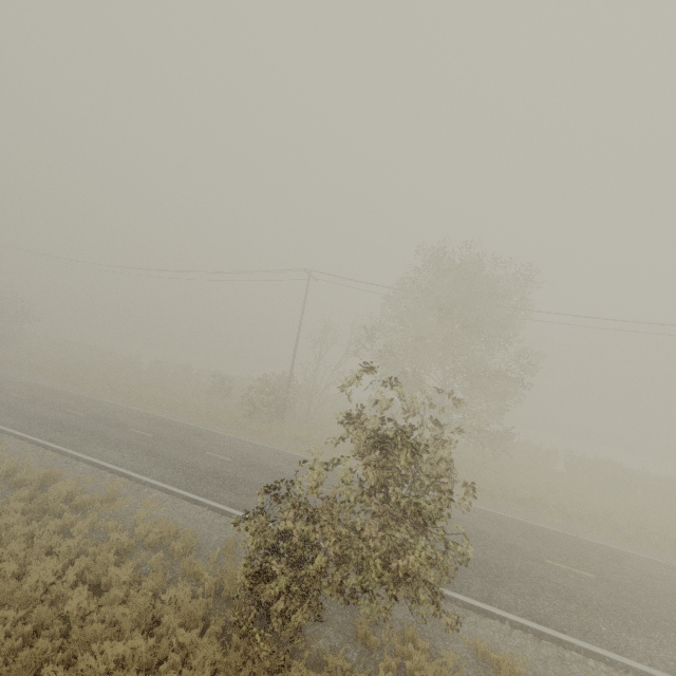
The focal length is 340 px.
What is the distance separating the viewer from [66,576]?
7.91 m

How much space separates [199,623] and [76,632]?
7.37ft

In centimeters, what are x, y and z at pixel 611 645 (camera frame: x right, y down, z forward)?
(699, 789, 866)

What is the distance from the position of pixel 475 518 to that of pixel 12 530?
1579cm

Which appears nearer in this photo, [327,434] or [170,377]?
[327,434]

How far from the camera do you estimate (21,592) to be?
7.41 metres

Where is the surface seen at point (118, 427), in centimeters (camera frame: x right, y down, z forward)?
(-1197, 487, 1845)

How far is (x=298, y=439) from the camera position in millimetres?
21859

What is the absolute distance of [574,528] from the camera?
51.9 feet

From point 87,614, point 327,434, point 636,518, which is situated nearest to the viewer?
point 87,614

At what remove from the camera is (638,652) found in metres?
8.58

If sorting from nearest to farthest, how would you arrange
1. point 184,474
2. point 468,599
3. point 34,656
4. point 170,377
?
point 34,656, point 468,599, point 184,474, point 170,377

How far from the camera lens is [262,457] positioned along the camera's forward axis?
57.4ft

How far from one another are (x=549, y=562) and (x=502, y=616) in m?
4.18

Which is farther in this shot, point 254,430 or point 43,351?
point 43,351

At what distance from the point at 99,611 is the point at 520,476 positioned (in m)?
22.9

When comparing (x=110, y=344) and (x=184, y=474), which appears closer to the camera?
(x=184, y=474)

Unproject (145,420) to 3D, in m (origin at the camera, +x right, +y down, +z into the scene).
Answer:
(-11.66, 5.01, 20.44)

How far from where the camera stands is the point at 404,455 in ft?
21.5

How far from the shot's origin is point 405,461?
6492mm
